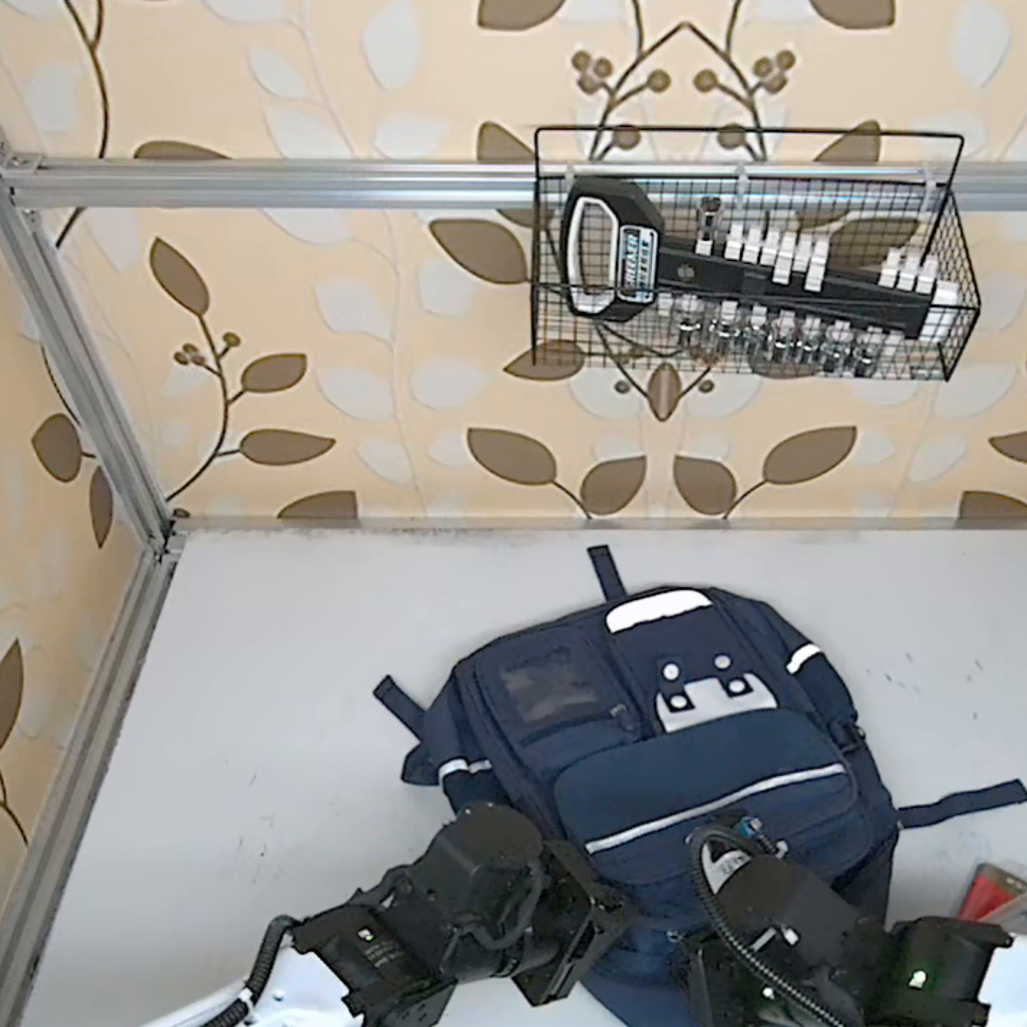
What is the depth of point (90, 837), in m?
0.995
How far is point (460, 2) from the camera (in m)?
0.843
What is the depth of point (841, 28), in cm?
85.6
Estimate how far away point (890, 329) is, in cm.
87.5
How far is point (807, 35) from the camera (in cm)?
85.4
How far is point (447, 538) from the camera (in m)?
1.234
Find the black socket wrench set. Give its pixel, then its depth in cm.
(746, 293), 87.3 cm
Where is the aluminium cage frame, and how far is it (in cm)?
(28, 185), 93.3 cm
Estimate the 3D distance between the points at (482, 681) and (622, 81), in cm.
53.7
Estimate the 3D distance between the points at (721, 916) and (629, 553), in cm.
66.6
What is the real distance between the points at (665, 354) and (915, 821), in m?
0.533
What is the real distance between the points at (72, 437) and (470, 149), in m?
0.534
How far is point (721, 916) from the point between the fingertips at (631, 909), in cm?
21.8
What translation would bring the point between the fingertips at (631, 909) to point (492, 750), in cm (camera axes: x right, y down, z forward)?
-12.1, -10.5, 14.9
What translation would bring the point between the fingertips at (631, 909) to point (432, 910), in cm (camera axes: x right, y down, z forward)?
-12.5, -4.6, -18.0
